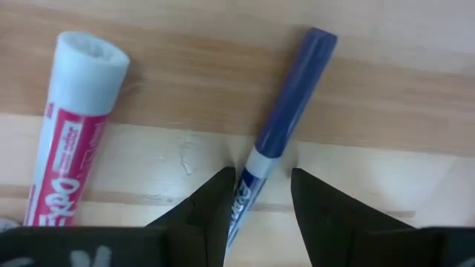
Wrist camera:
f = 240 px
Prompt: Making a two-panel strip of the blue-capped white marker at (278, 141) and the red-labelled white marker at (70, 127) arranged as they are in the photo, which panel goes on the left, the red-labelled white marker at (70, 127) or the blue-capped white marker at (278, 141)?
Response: the red-labelled white marker

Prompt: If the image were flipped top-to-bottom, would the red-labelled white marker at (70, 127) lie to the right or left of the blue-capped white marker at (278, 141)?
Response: left

